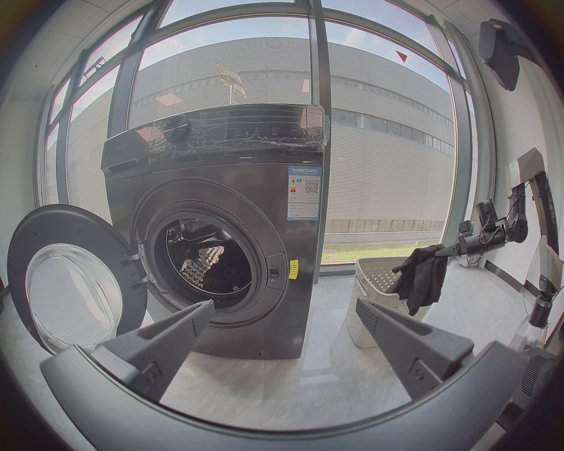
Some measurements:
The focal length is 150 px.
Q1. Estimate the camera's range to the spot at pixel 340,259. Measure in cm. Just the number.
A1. 110.0

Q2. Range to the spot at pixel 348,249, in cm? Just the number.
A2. 108.1

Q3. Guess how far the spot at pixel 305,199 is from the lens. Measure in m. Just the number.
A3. 0.307

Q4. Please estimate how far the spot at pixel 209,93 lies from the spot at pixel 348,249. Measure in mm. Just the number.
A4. 1457

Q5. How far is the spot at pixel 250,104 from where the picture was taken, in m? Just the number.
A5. 0.249

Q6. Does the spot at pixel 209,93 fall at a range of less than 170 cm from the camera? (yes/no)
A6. yes

